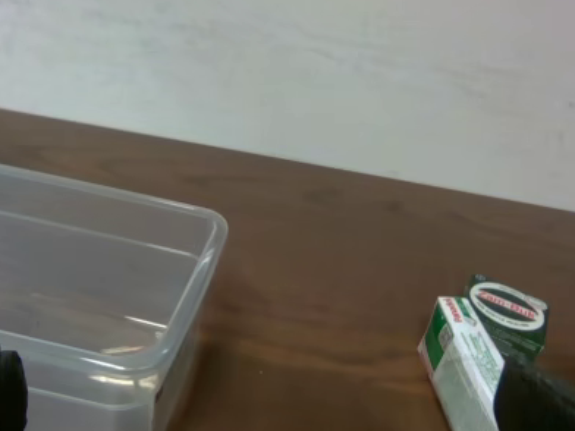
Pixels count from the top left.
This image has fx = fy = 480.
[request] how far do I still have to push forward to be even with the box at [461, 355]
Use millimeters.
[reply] Roughly 156 millimeters.
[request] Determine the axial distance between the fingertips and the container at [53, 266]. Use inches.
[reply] Roughly 9 inches.
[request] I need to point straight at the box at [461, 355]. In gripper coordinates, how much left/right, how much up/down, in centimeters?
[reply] 12 centimeters right, 12 centimeters down.
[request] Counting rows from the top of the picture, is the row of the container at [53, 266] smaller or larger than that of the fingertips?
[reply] Smaller.
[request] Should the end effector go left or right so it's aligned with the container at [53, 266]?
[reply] Left.
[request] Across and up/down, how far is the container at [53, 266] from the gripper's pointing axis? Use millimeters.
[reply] 147 millimeters left, 98 millimeters down.
